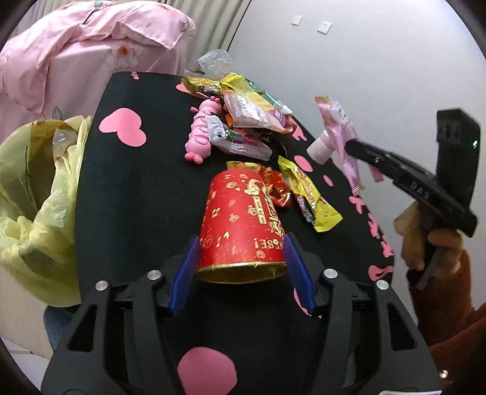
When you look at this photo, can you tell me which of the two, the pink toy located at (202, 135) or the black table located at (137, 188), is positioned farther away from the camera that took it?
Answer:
the pink toy
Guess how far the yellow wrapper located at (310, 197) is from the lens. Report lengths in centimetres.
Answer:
~25.2 centimetres
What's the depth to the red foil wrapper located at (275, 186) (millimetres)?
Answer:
~224 millimetres
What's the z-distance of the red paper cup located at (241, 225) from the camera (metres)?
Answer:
~0.123 metres
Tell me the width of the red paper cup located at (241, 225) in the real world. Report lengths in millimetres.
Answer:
~61 millimetres
